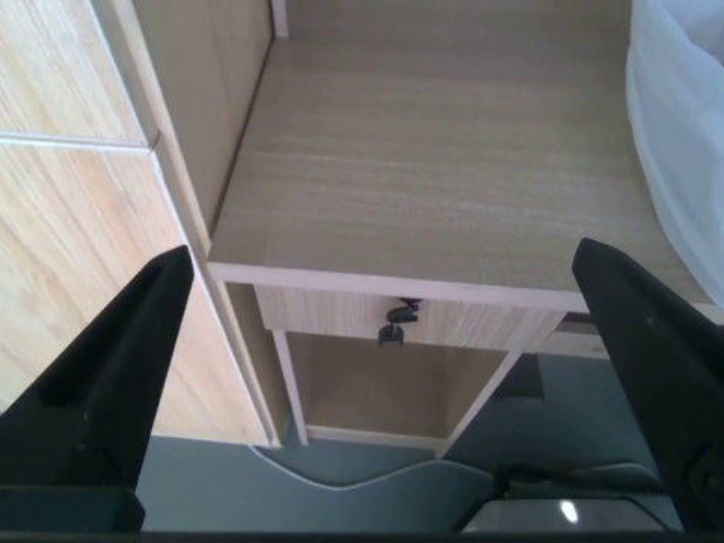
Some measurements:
### In this picture, how far from the camera is the key at (398, 320) (centimeters)? Format: JSON
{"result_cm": 43}

### Assess if the bag at (712, 166) is at a larger distance from the camera than the spot at (326, 356). Format: JSON
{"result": false}

### Can you estimate how far the spot at (64, 254) is from the bag at (712, 166) (centimeters)? Format: JSON
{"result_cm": 51}

### What depth does the camera see the spot at (249, 55) at (centimeters)? Format: JSON
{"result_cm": 48}

### quick q: the spot at (168, 178) under 60cm from the cam? Format: JSON
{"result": true}

